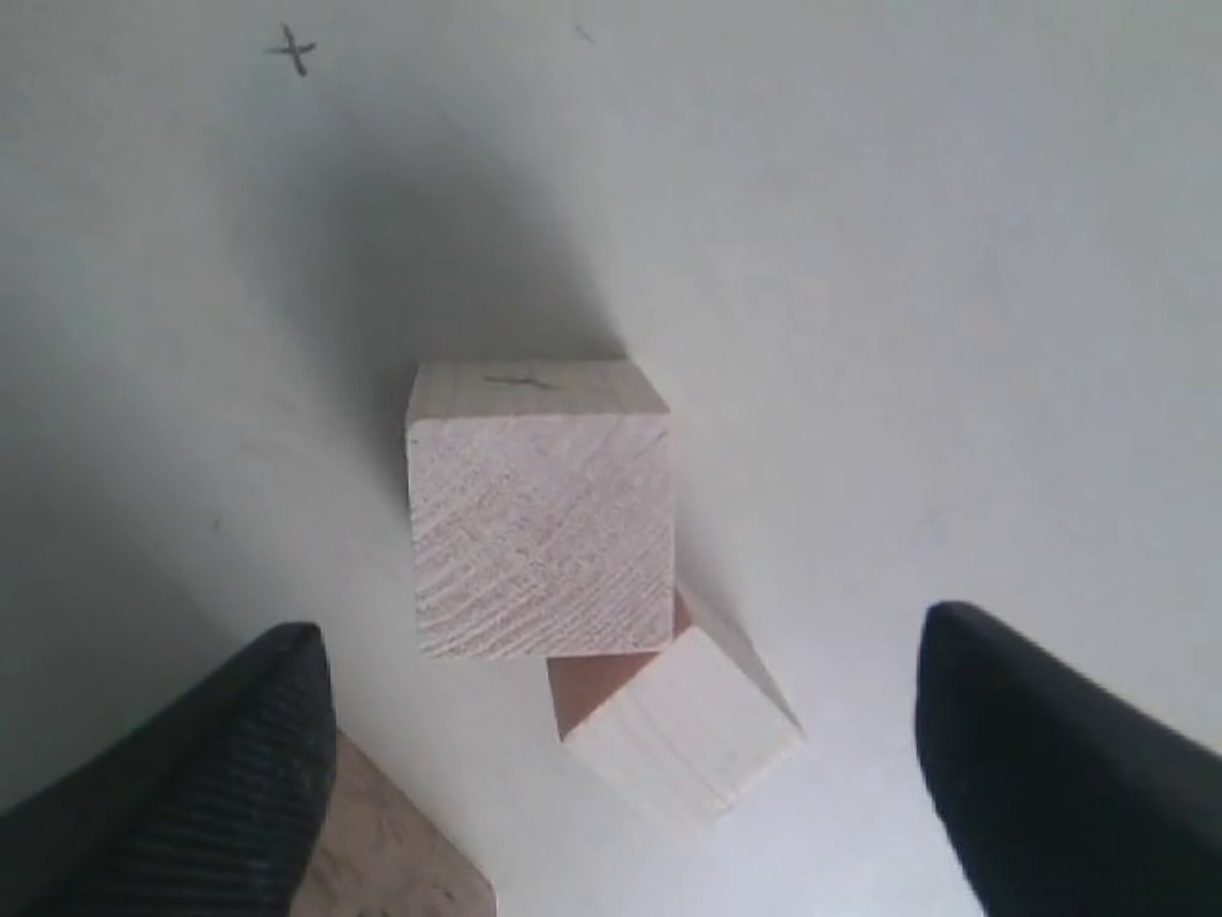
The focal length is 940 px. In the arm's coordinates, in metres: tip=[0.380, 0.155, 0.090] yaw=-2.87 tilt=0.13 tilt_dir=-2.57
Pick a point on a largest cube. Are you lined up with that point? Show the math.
Largest cube: at (541, 478)
Where the gripper would land: (573, 506)
Offset right in the image ≈ -0.006 m
Offset up in the image ≈ 0.006 m
Image right, in the arm's axes = (cos(yaw), sin(yaw)) = (cos(-2.87), sin(-2.87)) = (-0.963, -0.268)
Image up, in the arm's axes = (-sin(yaw), cos(yaw)) = (0.268, -0.963)
Move = offset right · image right + offset up · image up = -0.006 · (-0.963, -0.268) + 0.006 · (0.268, -0.963) = (0.007, -0.004) m
Goal = tip + move = (0.380, 0.155) + (0.007, -0.004) = (0.387, 0.151) m
Length of the move = √(0.007² + (-0.004)²) = 0.008 m
Lined up (within 0.02 m)? 0.008 < 0.02, so yes
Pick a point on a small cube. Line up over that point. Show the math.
Small cube: at (680, 725)
Where the gripper would land: (573, 506)
Offset right in the image ≈ 0.025 m
Offset up in the image ≈ -0.056 m
Image right, in the arm's axes = (cos(yaw), sin(yaw)) = (cos(-2.87), sin(-2.87)) = (-0.963, -0.268)
Image up, in the arm's axes = (-sin(yaw), cos(yaw)) = (0.268, -0.963)
Move = offset right · image right + offset up · image up = 0.025 · (-0.963, -0.268) + (-0.056) · (0.268, -0.963) = (-0.039, 0.047) m
Goal = tip + move = (0.380, 0.155) + (-0.039, 0.047) = (0.341, 0.202) m
Length of the move = √((-0.039)² + 0.047²) = 0.061 m
Lined up before moving (within 0.02 m)? 0.061 ≥ 0.02, so no
